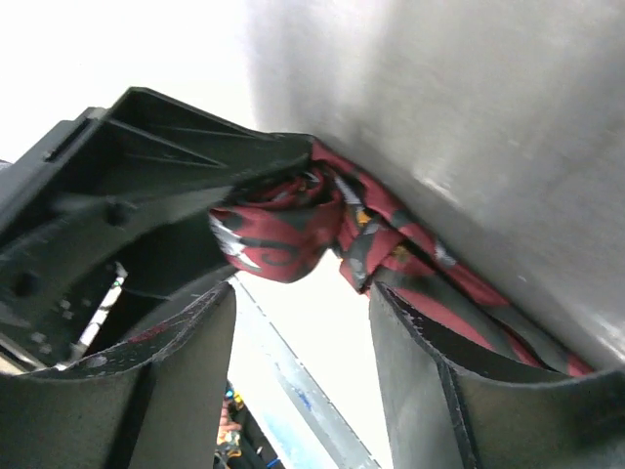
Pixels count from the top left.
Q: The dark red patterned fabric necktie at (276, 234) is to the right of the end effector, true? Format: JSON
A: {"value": false}
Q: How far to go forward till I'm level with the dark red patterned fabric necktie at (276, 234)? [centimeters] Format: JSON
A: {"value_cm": 1.8}
